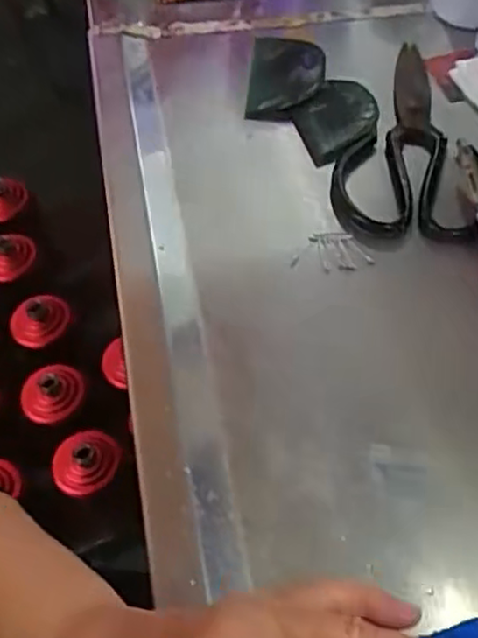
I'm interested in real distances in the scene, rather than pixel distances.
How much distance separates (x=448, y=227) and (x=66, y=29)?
1.363 meters

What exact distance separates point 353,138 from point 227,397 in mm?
206

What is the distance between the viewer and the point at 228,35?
53.3cm

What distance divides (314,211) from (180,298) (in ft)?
0.355

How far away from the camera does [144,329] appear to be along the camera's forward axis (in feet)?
1.258

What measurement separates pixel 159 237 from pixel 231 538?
190mm

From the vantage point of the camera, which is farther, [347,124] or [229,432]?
[347,124]

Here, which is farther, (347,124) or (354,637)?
(347,124)

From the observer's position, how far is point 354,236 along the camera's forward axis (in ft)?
1.412

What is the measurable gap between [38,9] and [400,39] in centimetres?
123.9

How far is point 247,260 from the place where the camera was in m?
0.424

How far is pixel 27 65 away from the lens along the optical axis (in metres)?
1.553

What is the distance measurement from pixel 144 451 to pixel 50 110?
121.5 centimetres

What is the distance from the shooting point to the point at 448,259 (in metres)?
0.420

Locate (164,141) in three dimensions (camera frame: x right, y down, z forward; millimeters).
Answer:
(-50, -120, 476)

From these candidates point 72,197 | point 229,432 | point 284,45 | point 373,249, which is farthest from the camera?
point 72,197

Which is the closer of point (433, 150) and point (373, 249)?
point (373, 249)

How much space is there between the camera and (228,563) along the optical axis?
1.028 ft

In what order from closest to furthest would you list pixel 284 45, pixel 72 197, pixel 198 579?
1. pixel 198 579
2. pixel 284 45
3. pixel 72 197

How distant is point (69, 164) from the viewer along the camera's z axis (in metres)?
1.419

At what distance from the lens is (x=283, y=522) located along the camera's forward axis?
1.073 ft

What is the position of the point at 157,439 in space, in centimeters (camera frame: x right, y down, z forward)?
(-4.1, 6.1, 34.8)

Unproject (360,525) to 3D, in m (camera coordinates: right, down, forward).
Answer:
(0.058, 0.099, 0.327)
